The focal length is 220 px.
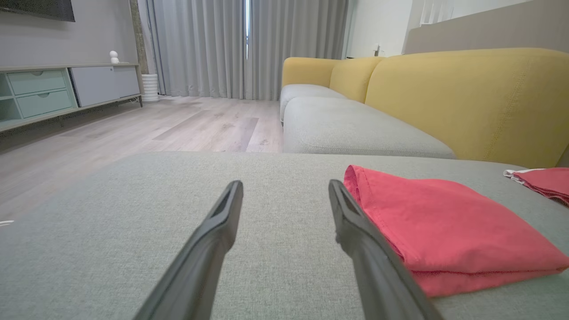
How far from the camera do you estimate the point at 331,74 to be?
2.610m

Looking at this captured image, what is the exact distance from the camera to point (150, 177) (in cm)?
35.7

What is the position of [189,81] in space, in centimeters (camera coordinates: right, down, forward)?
(-152.3, -142.2, 345.1)

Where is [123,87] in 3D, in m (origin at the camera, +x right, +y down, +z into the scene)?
(-1.708, -0.873, 2.243)

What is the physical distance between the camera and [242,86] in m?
3.517

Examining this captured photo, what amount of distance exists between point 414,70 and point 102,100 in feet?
8.252

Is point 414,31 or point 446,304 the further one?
point 414,31

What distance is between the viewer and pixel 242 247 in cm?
22.8

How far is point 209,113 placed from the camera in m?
2.449

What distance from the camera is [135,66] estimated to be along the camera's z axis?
2408 millimetres

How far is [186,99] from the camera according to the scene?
10.601 ft

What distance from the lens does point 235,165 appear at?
1.332ft

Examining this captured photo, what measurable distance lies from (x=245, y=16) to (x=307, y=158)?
11.516 ft

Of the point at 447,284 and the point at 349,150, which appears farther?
the point at 349,150

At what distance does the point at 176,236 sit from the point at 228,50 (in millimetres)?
3677

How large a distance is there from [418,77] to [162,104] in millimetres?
2906

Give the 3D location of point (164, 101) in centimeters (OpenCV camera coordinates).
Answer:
(-170.6, -97.6, 305.6)

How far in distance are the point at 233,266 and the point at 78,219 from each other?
215 mm

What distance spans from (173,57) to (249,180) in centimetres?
380.8

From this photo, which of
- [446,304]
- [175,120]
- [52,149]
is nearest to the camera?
[446,304]

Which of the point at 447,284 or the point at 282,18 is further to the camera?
the point at 282,18

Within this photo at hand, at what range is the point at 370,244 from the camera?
0.067 meters

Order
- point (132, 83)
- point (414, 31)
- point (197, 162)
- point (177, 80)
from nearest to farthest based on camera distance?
point (197, 162) < point (414, 31) < point (132, 83) < point (177, 80)
